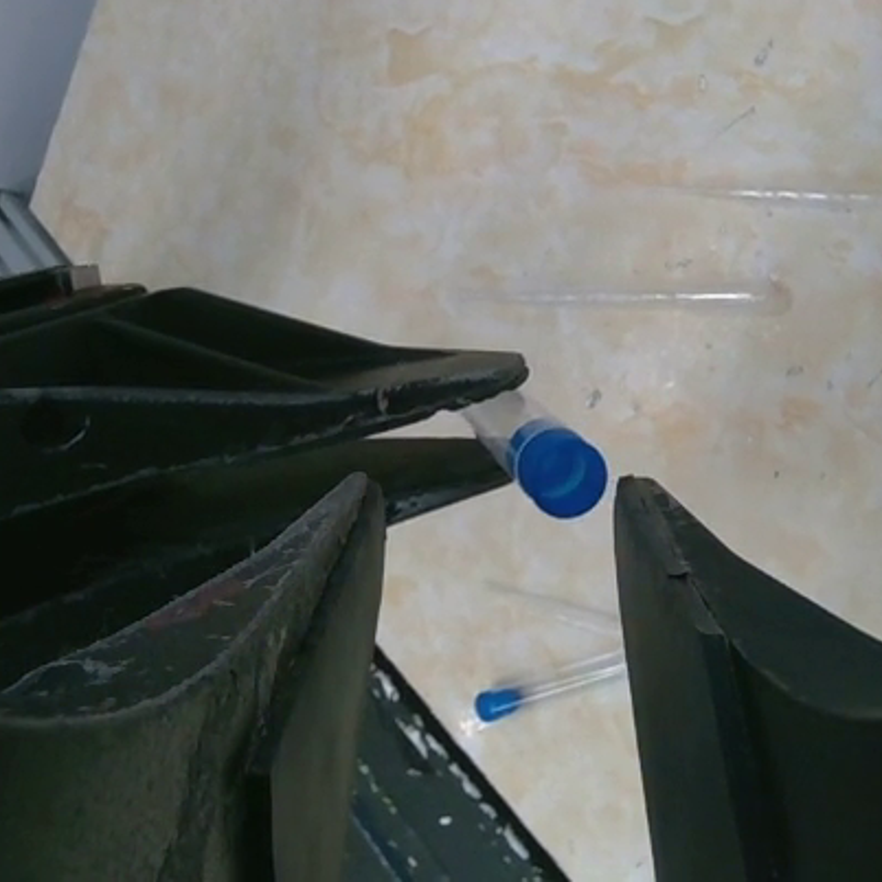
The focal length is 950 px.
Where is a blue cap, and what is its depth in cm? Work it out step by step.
Position in the image: (558, 470)
Edges: (519, 430), (595, 506)
Size in pixels = sqrt((595 - 519)^2 + (506 - 430)^2) = 107 px
Actual size ≈ 1.7 cm
Depth = focal length * actual size / size in pixels = 950 * 1.7 / 107 = 15.1 cm
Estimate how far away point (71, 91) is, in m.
0.681
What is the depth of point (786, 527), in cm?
33.0
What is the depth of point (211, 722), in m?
0.064
